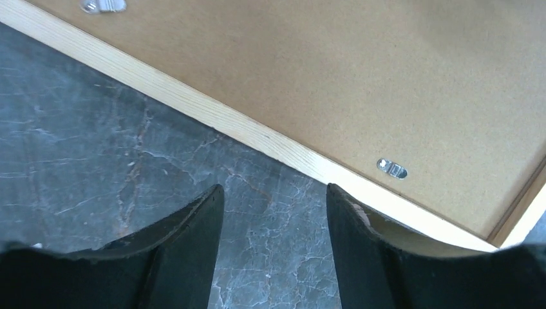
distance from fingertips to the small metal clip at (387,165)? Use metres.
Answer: 0.087 m.
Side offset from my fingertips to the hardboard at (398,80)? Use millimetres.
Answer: Right by 79 mm.
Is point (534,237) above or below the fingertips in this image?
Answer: Below.
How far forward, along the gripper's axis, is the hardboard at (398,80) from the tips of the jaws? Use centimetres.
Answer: 6.7 cm.
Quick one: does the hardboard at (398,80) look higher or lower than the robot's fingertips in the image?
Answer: Higher.
